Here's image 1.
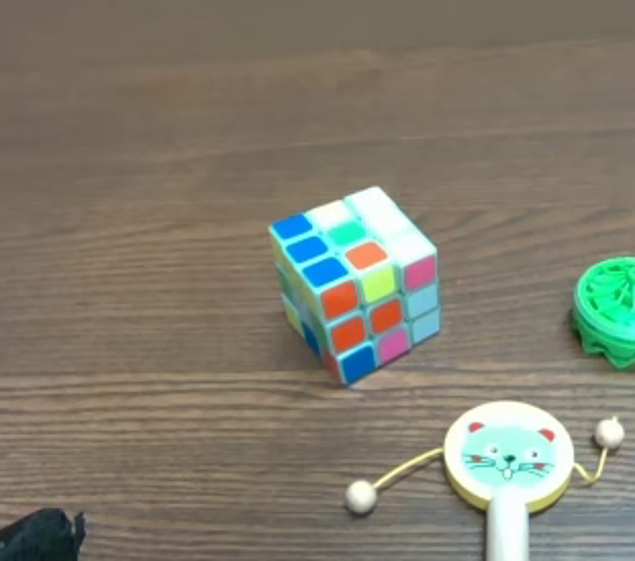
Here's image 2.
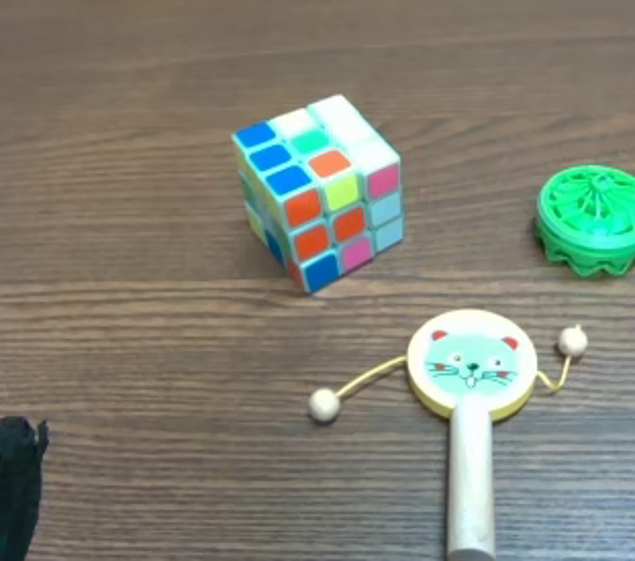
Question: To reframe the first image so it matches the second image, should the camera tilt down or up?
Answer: down

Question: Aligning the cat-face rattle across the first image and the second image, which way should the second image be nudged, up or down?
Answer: down

